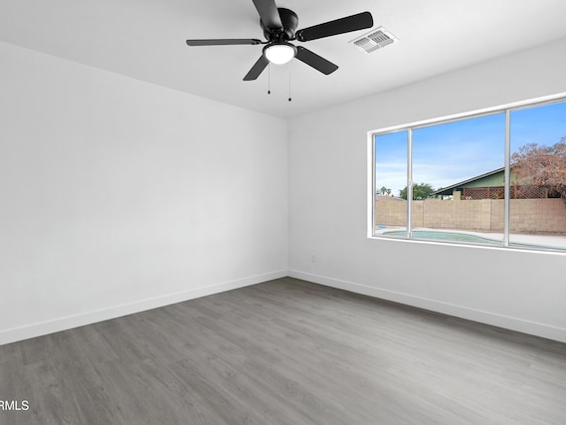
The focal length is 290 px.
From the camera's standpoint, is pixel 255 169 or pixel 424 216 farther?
pixel 255 169

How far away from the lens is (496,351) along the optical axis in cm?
265

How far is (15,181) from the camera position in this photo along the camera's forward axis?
2.79 metres

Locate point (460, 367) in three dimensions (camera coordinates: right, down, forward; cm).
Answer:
(143, 125, 240)

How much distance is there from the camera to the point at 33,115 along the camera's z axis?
2.88 metres

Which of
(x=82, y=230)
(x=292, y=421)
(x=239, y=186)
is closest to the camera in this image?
(x=292, y=421)

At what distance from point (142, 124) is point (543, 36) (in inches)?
167

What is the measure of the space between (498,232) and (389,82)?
2176mm

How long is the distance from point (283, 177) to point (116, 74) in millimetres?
2951

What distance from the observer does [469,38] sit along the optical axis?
273cm

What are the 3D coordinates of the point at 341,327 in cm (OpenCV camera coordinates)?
(63, 124, 315)

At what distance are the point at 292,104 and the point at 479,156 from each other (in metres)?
2.57

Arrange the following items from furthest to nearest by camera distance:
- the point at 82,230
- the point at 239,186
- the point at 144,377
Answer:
1. the point at 239,186
2. the point at 82,230
3. the point at 144,377

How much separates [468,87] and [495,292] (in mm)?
2263

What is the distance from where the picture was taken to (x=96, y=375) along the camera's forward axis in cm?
225

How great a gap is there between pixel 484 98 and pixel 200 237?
386 centimetres

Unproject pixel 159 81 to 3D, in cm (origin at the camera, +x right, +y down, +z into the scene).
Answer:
(-154, -164, 361)

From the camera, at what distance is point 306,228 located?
5079 mm

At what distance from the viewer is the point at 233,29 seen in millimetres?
2546

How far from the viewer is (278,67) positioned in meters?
3.20

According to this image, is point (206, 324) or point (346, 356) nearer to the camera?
point (346, 356)

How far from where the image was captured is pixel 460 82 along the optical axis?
3.37 m

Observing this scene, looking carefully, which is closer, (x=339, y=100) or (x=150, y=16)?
(x=150, y=16)
